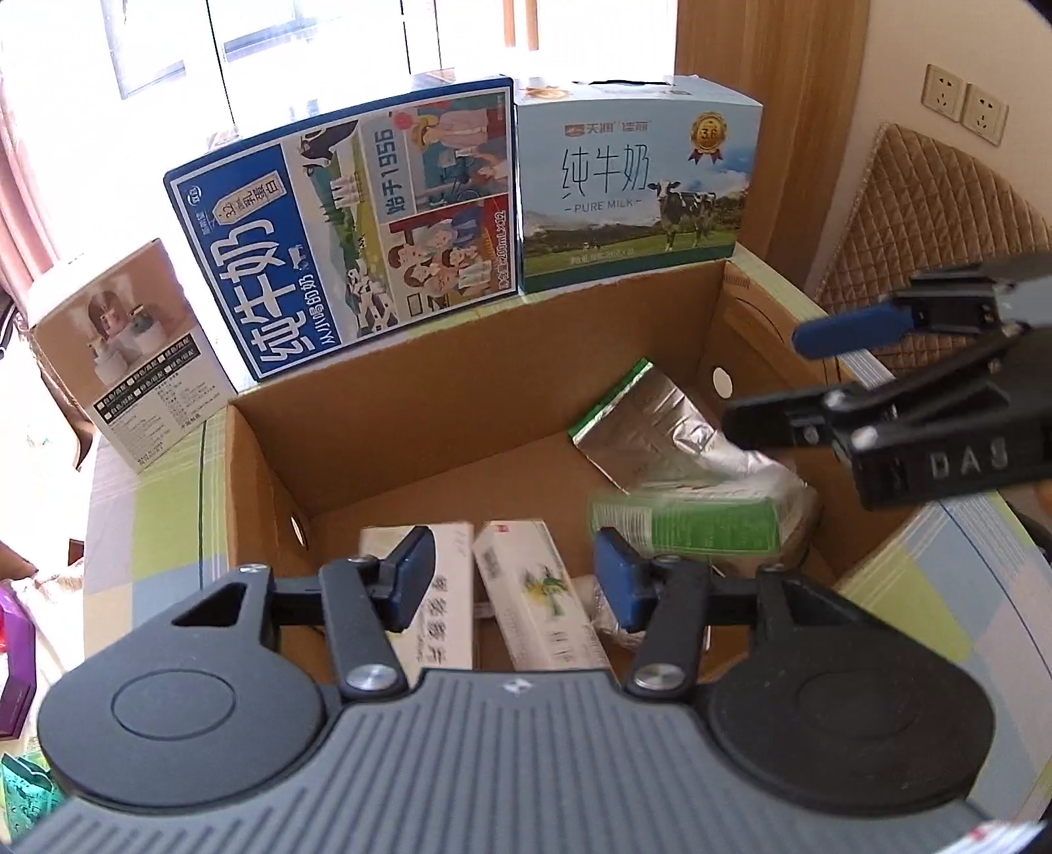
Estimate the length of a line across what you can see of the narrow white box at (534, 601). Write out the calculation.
Physical size ≈ 4.3 cm
Edges: (495, 619), (573, 584)
Size in pixels = √((573 - 495)² + (619 - 584)²) = 85 px
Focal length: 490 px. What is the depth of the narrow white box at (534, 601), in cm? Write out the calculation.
Distance from the camera = focal length × physical size / size in pixels = 490 × 4.3 / 85 = 24.8 cm
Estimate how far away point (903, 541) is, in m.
0.30
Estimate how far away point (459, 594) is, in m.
0.26
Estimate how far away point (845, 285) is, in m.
0.81
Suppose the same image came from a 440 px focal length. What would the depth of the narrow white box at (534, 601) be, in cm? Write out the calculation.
Distance from the camera = focal length × physical size / size in pixels = 440 × 4.3 / 85 = 22.3 cm
